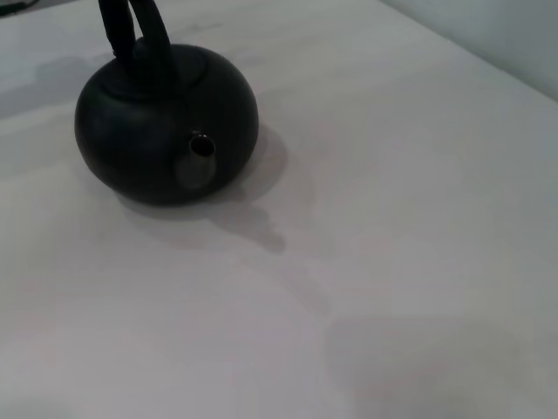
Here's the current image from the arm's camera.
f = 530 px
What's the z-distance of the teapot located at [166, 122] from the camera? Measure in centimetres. ~34.2 centimetres.
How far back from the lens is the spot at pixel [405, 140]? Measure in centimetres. ~43.2 centimetres.
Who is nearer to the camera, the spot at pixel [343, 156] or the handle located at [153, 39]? The handle located at [153, 39].
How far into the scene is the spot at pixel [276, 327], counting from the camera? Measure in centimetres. ~31.5 centimetres.
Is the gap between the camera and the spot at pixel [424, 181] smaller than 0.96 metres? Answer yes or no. Yes.
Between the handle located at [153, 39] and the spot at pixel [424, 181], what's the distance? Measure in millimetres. ~214 millimetres.
